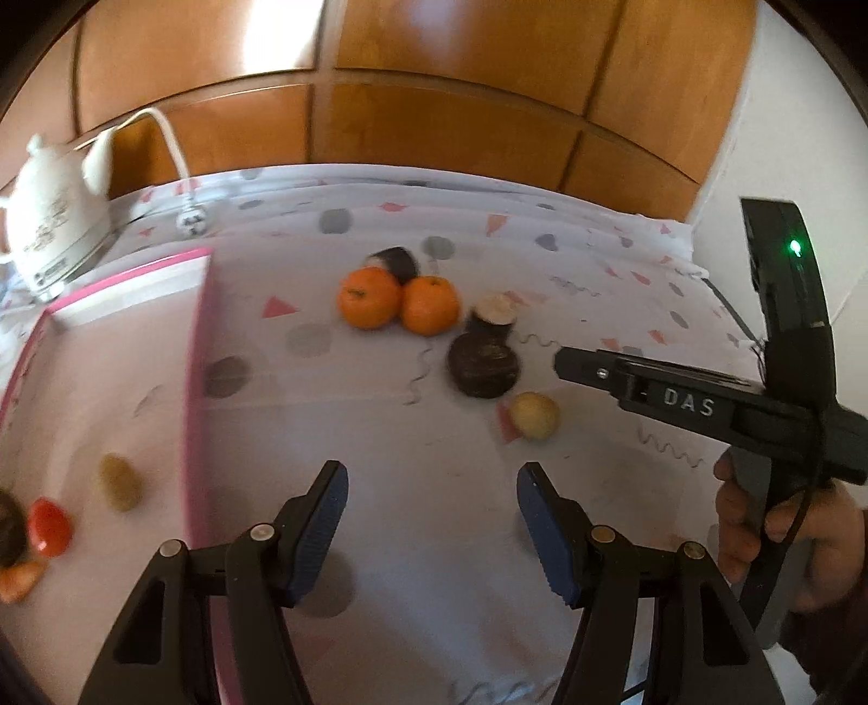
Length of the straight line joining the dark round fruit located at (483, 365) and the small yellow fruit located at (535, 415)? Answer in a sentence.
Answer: My estimate is 3.9cm.
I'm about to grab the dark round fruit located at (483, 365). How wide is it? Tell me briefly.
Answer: Around 4.1cm, I'd say.
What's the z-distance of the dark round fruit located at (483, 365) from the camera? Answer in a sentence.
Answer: It's 18.0cm away.
